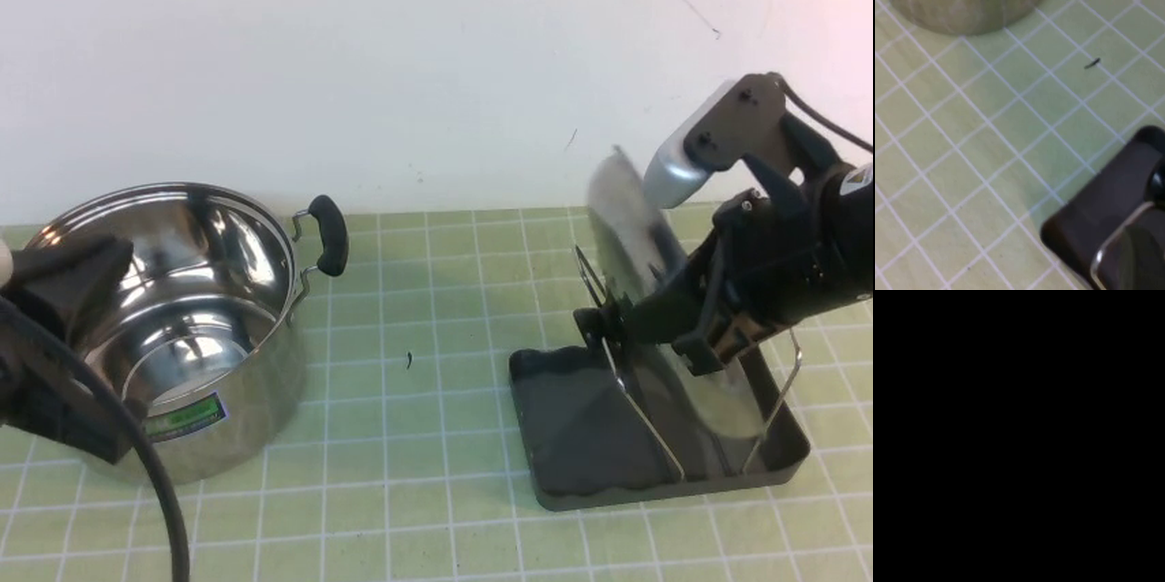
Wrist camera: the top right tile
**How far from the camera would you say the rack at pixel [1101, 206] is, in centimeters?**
approx. 31.7cm

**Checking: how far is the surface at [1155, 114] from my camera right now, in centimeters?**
approx. 35.0cm

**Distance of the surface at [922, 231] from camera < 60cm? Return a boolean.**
true

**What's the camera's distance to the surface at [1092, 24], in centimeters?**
approx. 39.1cm

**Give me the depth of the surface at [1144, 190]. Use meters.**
approx. 0.316m

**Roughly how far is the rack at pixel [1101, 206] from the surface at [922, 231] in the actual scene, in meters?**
approx. 0.163m

